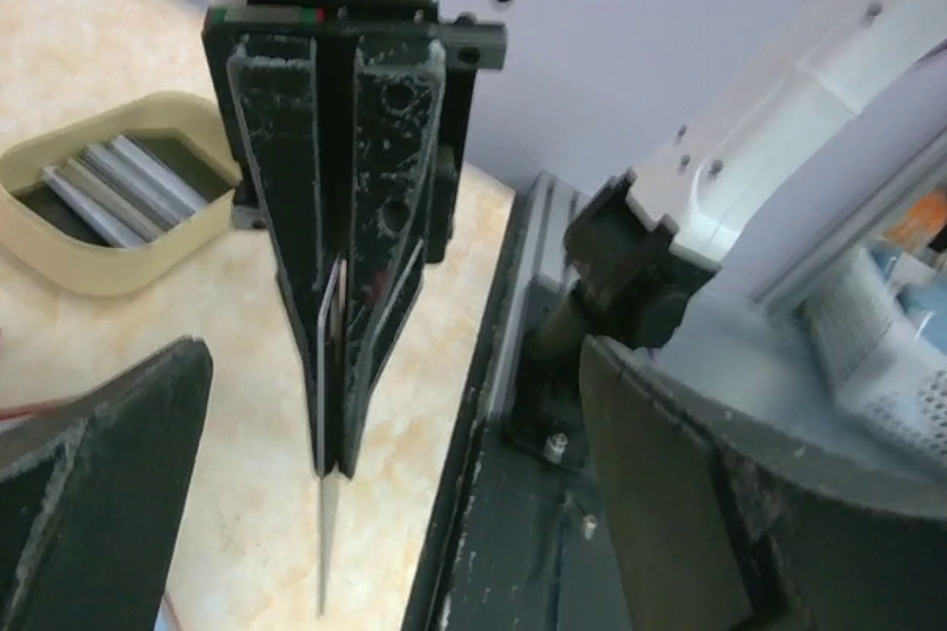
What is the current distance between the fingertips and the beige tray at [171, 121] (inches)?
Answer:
15.7 inches
